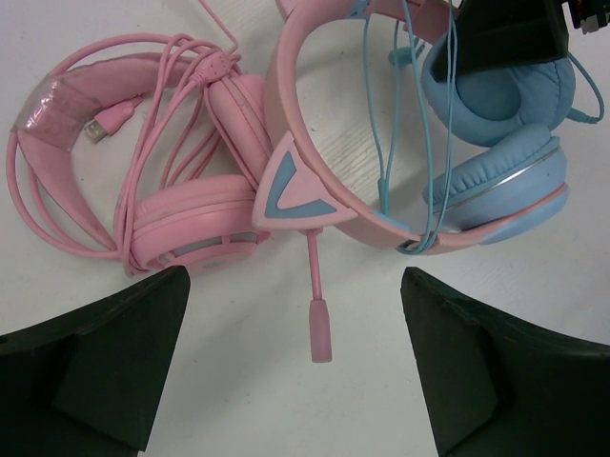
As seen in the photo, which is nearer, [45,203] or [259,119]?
[259,119]

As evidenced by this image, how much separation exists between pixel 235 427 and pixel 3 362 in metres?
0.303

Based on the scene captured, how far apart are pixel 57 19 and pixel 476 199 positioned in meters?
0.345

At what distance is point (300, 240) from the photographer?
32.3cm

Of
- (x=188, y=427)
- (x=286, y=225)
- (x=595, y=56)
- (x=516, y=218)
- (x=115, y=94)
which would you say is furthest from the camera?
(x=595, y=56)

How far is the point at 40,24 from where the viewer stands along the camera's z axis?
0.296 metres

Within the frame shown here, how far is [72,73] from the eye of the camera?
25.9cm

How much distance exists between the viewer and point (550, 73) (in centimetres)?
20.8

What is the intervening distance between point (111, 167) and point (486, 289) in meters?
0.347

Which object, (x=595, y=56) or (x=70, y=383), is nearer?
(x=70, y=383)

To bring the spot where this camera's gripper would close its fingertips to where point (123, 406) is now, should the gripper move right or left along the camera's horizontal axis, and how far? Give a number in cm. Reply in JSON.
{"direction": "left", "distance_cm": 4.3}

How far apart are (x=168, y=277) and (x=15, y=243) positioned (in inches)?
9.97

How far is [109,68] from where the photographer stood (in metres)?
0.261

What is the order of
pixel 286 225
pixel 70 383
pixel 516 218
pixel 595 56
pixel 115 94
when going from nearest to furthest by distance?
pixel 70 383 → pixel 286 225 → pixel 516 218 → pixel 115 94 → pixel 595 56

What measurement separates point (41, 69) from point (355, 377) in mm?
369

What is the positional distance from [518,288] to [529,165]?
0.187 metres

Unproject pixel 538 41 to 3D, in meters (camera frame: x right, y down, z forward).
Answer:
(0.122, -0.102, 0.195)

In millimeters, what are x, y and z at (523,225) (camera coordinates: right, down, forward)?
(123, -5, 210)

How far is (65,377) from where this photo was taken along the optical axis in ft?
0.248

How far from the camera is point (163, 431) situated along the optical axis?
0.317 m

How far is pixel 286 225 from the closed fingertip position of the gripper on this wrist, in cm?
2.7

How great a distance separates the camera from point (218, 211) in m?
0.224

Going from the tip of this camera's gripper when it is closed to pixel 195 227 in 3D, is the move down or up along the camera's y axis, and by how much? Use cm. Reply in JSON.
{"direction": "up", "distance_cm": 2.0}

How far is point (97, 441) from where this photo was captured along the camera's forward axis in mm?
87

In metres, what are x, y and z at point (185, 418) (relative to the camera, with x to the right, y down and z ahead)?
(-0.106, 0.160, 0.319)

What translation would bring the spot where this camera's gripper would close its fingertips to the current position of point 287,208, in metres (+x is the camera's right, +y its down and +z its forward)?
(-0.003, -0.028, 0.020)

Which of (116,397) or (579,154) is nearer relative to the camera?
(116,397)
